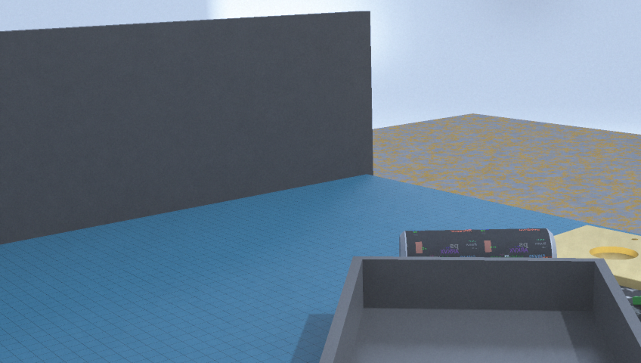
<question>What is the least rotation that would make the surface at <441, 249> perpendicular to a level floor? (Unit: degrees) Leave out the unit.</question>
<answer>36</answer>
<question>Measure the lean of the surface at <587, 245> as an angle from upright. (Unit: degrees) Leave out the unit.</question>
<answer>89</answer>
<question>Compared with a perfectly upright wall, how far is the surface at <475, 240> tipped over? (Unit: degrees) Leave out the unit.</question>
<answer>57</answer>
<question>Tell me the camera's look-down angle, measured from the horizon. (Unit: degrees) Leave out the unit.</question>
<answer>12</answer>
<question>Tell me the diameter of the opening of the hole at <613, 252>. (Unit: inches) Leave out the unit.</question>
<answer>1.8</answer>
